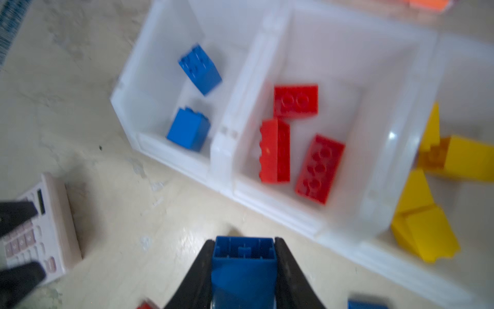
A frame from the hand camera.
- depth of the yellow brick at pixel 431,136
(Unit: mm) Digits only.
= 162
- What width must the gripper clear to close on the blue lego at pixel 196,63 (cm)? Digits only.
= 3.1
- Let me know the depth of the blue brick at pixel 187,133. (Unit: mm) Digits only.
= 201
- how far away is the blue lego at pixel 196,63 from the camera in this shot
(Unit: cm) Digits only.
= 20.0
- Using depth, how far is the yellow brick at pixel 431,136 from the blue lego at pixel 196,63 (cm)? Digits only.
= 24.7
